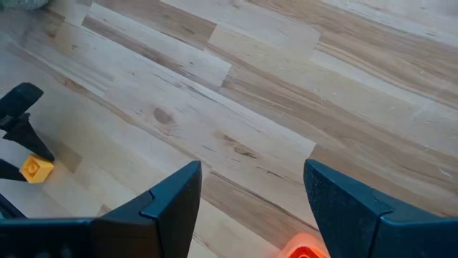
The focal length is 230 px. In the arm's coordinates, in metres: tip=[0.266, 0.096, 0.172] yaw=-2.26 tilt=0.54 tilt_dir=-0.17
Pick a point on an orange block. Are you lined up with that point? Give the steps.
Orange block: at (37, 168)
Going straight down, the gripper lands at: (284, 160)
Offset right in the image ~ -0.359 m
Offset up in the image ~ -0.014 m
Image right, in the arm's axes = (cos(yaw), sin(yaw)) = (cos(-2.26), sin(-2.26)) = (-0.636, -0.772)
Image up, in the arm's axes = (-sin(yaw), cos(yaw)) = (0.772, -0.636)
Move = offset right * image right + offset up * image up = -0.359 * (-0.636, -0.772) + (-0.014) * (0.772, -0.636) = (0.218, 0.286) m
Goal = tip + move = (0.266, 0.096) + (0.218, 0.286) = (0.484, 0.382) m
Length of the move = sqrt(0.218**2 + 0.286**2) = 0.360 m
Lined up (within 0.02 m)? 0.360 >= 0.02, so no
